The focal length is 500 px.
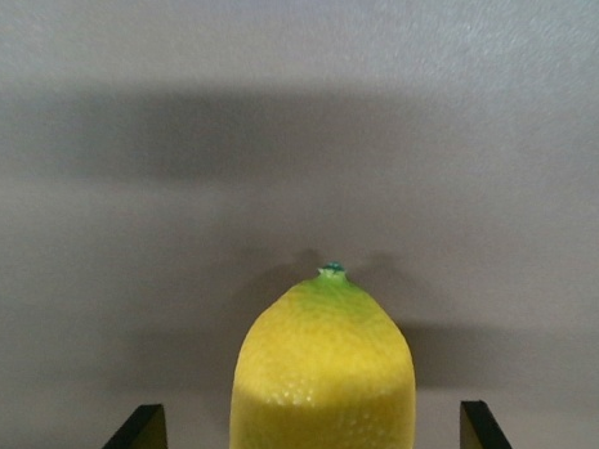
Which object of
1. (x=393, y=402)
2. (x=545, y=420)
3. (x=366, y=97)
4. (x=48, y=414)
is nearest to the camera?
(x=393, y=402)

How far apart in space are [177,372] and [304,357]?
0.271 feet

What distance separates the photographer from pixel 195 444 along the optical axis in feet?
0.69

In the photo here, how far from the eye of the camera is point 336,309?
5.89 inches

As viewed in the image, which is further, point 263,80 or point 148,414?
point 263,80

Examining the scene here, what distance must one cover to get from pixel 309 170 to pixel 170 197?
0.05 meters

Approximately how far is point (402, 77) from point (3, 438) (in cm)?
22.0

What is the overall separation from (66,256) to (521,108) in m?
0.17

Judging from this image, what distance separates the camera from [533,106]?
0.15m

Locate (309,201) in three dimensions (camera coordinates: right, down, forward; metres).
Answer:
(0.004, -0.008, 0.175)

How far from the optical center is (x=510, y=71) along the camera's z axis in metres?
0.15

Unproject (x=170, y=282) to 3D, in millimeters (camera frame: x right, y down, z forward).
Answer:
(-48, 22, 191)

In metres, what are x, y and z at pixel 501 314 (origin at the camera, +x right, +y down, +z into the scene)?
(0.074, 0.033, 0.177)

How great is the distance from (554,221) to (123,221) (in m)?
0.15

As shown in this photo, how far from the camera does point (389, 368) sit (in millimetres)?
144

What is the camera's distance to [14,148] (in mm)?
184

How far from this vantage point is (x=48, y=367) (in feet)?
0.69

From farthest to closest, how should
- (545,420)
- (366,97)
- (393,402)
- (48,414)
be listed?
1. (48,414)
2. (545,420)
3. (366,97)
4. (393,402)

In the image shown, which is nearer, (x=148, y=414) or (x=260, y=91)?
(x=148, y=414)

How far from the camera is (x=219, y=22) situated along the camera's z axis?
163 millimetres

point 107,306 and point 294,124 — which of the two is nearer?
point 294,124

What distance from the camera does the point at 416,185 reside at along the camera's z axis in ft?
0.55

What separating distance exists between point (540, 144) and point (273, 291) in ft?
0.35
